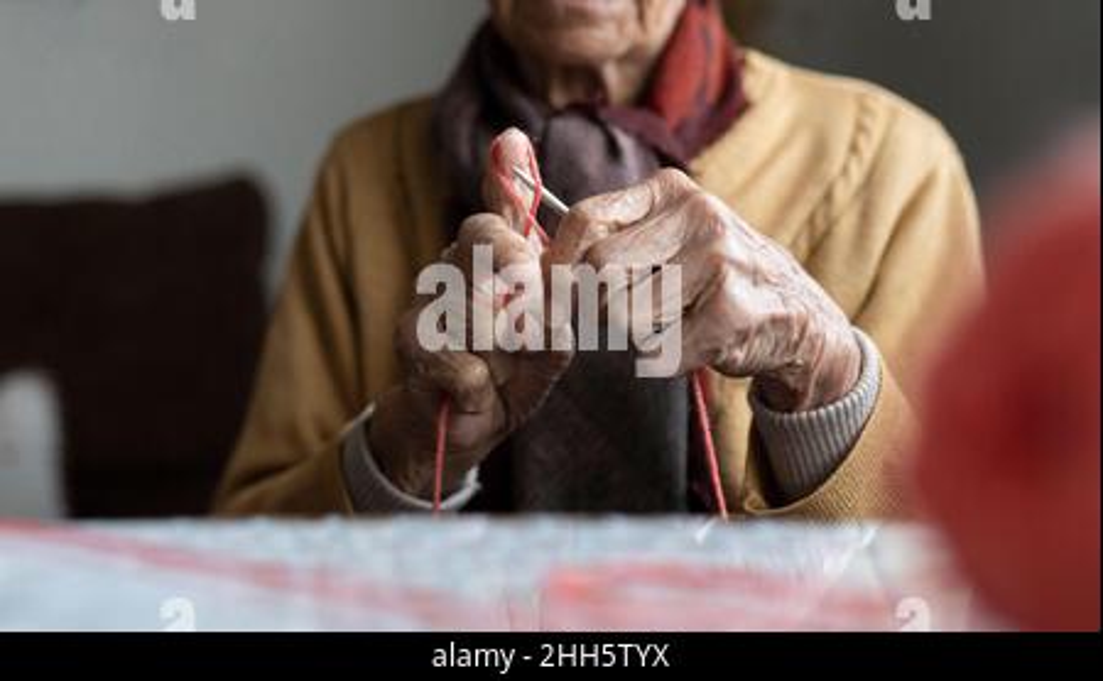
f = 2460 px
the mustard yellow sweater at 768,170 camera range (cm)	140
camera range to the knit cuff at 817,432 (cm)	128
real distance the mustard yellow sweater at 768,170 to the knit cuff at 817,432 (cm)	18
